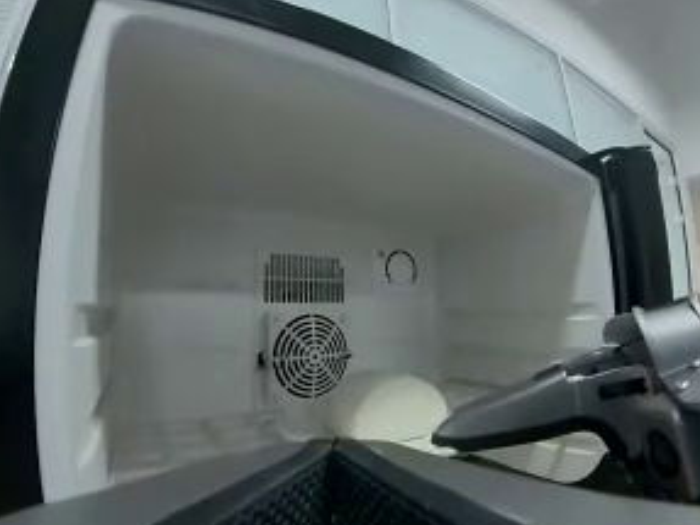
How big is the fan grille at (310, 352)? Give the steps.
Actual size ≈ 8.1 cm
Edge pixels: (310, 313), (310, 399)
Size in the image = 399 - 313 = 86 px
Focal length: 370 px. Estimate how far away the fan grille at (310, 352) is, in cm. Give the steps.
Distance from the camera = focal length × actual size / size in the image = 370 × 8.1 / 86 = 34.8 cm
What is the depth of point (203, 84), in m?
0.144
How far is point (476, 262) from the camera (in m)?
0.385
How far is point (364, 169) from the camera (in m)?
0.240
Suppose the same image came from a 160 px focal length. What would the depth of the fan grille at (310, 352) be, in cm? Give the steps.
Distance from the camera = focal length × actual size / size in the image = 160 × 8.1 / 86 = 15.1 cm
